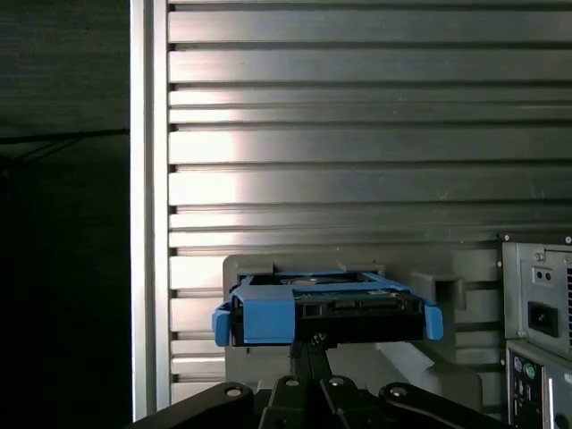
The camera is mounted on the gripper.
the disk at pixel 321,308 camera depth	18 centimetres
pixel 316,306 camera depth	18 centimetres
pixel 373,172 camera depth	34 centimetres
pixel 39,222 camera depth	106 centimetres
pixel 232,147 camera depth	33 centimetres
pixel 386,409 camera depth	10 centimetres
